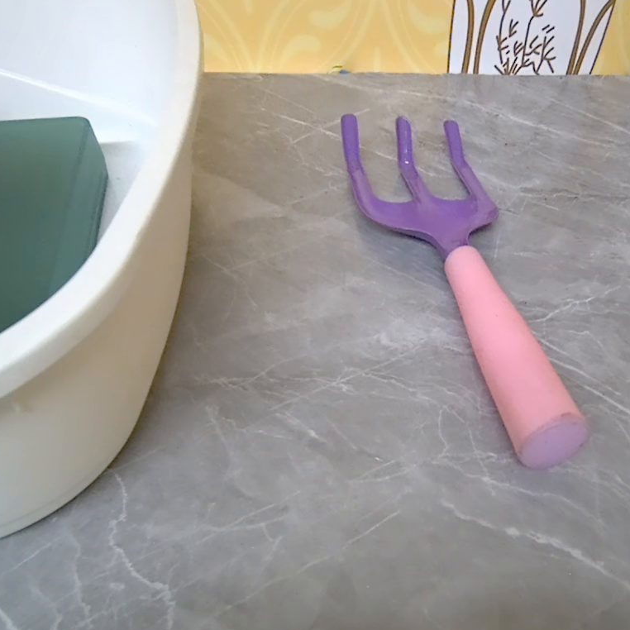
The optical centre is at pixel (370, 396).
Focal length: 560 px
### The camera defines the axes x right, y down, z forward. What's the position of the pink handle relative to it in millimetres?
(52, 6, 191)

